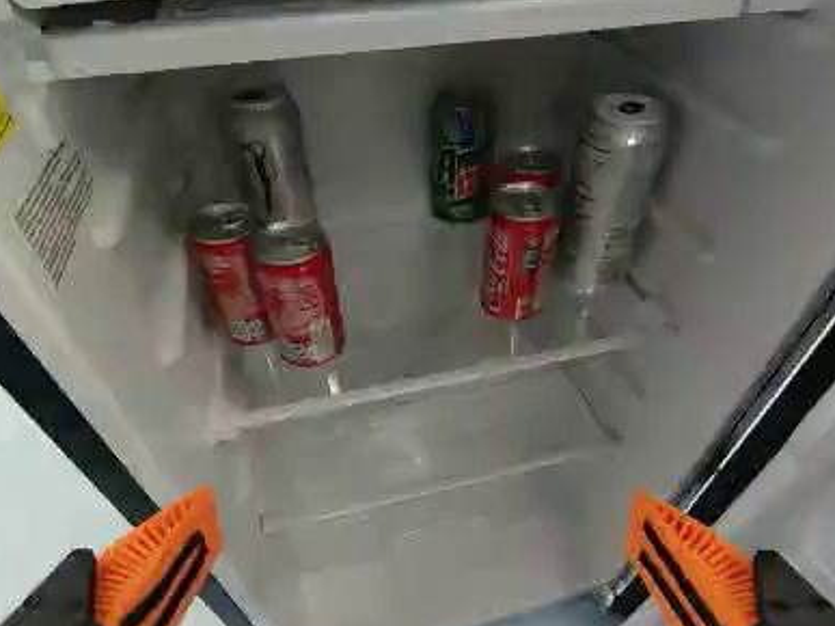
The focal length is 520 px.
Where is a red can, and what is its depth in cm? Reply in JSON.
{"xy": [521, 240], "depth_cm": 40.7}
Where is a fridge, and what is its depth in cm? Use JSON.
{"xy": [771, 404], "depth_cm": 36.2}
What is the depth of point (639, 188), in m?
0.41
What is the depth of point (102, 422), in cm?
24.6
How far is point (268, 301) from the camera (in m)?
0.38
